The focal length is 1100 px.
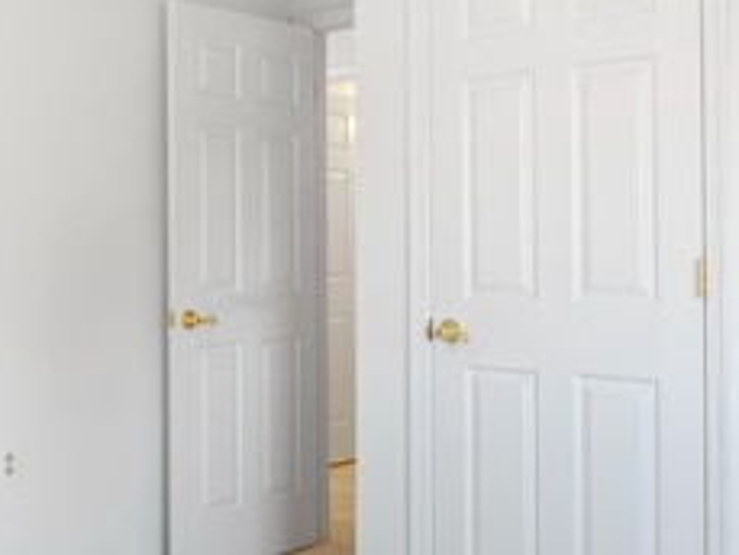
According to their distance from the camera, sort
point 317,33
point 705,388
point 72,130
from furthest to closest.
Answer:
point 317,33, point 72,130, point 705,388

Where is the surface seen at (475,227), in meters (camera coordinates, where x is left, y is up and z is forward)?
(-0.28, 0.14, 3.11)

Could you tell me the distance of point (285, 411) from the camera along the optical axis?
4292 mm

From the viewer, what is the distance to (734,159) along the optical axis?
271 centimetres

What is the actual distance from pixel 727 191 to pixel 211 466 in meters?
2.11

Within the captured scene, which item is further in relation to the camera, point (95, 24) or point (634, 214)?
point (95, 24)

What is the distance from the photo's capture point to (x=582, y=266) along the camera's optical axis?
9.62ft

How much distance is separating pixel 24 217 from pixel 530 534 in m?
1.85

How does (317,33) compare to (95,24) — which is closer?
(95,24)

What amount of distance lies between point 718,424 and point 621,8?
1.05 m

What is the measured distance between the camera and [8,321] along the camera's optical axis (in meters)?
3.44

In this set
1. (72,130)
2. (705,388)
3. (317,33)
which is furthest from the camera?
(317,33)

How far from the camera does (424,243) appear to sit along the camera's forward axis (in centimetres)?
321

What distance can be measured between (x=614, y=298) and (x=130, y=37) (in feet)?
6.46

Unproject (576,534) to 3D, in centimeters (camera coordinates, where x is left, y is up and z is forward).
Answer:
(-52, -66, 296)

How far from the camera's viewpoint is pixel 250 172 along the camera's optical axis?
4134 millimetres

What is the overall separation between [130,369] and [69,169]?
0.75 meters

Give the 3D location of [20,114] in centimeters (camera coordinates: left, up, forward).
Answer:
(114, 53, 348)

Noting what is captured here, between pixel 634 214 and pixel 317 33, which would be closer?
pixel 634 214

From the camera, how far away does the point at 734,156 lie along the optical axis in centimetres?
271

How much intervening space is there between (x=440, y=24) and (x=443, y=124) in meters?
0.29

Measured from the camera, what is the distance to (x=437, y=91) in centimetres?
316

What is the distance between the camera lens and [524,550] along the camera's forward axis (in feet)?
10.00
